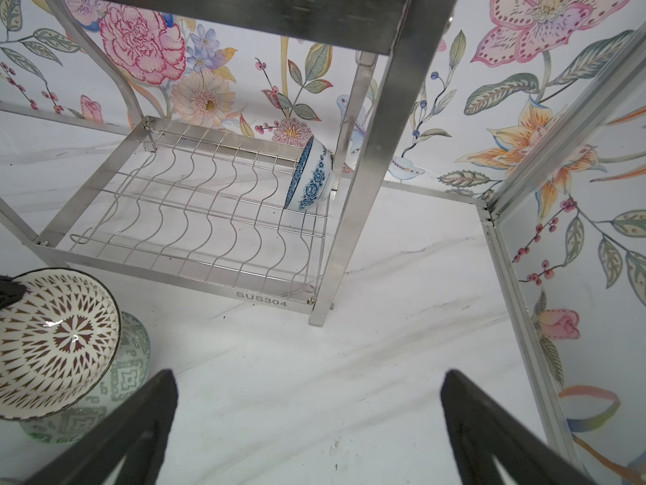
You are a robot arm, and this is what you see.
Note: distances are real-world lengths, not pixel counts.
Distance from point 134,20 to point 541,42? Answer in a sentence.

The straight-line distance between point 541,42 and point 134,20 is 65.2 cm.

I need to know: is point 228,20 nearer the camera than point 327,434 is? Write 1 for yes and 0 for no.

1

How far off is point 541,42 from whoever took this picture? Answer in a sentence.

From the lens, point 541,42 is about 40.4 cm away.

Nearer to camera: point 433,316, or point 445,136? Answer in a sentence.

When point 433,316 and point 445,136 are compared by distance to the camera, the closer is point 433,316.

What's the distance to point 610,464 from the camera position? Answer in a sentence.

From the lens, point 610,464 is about 37.2 cm away.

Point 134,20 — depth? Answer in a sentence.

The depth of point 134,20 is 43.0 cm.

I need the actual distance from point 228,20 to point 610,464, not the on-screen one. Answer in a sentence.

A straight line from point 228,20 to point 610,464 would be 59.3 cm long.

